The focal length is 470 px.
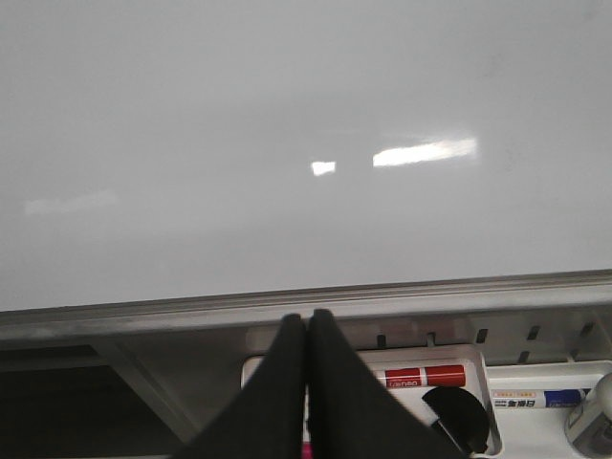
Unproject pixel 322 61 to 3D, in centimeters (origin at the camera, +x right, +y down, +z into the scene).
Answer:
(0.7, -8.5, 25.2)

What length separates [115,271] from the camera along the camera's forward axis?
283mm

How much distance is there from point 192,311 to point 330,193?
10.9cm

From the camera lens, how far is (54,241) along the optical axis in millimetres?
284

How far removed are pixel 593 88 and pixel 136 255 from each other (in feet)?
0.875

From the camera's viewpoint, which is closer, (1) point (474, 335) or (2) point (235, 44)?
(2) point (235, 44)

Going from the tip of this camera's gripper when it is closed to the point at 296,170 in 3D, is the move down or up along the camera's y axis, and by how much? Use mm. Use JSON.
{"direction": "up", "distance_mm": 59}

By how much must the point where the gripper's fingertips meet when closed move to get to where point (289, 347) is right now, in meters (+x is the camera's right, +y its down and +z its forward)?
(-0.005, -0.006, -0.024)

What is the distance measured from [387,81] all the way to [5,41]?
21.7 cm

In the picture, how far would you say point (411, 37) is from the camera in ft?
0.808

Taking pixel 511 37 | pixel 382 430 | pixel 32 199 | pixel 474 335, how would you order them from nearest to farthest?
pixel 382 430 → pixel 511 37 → pixel 32 199 → pixel 474 335

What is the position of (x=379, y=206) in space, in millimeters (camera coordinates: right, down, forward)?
(39, -8, 263)

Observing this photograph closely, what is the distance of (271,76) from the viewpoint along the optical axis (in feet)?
0.838

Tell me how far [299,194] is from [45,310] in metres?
0.167

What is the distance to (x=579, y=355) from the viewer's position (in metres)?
0.408

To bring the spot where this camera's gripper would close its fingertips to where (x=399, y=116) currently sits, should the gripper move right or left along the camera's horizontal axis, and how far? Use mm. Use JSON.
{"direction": "right", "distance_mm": 48}

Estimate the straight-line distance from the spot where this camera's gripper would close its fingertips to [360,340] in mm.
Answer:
303

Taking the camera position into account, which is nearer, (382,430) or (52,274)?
(382,430)

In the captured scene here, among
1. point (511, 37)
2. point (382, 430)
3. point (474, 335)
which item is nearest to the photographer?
point (382, 430)

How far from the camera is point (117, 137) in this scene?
0.884 feet

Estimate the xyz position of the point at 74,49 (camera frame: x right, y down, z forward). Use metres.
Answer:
(-0.132, -0.095, 0.264)

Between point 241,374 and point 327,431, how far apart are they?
1.308 ft

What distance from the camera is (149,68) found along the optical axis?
0.261 m

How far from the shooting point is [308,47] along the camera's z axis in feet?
0.824

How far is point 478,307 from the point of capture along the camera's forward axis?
26.2cm

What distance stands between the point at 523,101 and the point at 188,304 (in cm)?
21.9

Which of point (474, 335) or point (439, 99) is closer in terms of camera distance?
point (439, 99)
